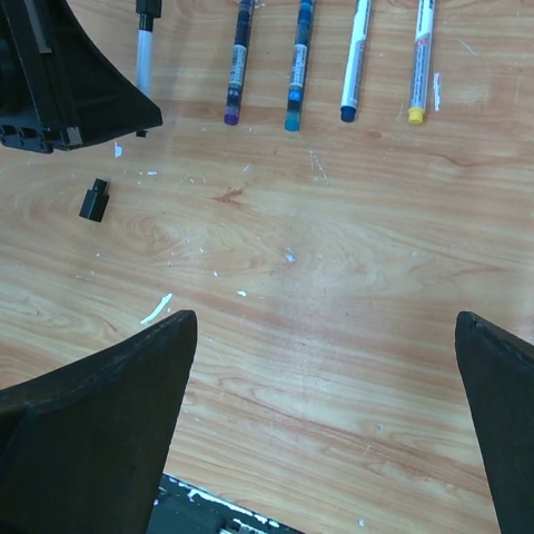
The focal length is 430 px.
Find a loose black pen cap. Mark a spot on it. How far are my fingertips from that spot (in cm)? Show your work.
Where the fingertips would meet: at (309, 321), depth ≈ 14.9 cm
Loose black pen cap: at (95, 200), depth ≈ 33.7 cm
Forward = object depth − fingertip depth = 33.7 − 14.9 = 18.8 cm
Right of the fingertips ≈ -17.7 cm
Down from the fingertips ≈ -6.9 cm
Straight-line distance = √(forward² + right² + down²) = √(18.8² + (-17.7)² + (-6.9)²) = 26.7 cm
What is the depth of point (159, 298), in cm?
32.2
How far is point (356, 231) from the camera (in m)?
0.284
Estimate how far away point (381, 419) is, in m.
0.265
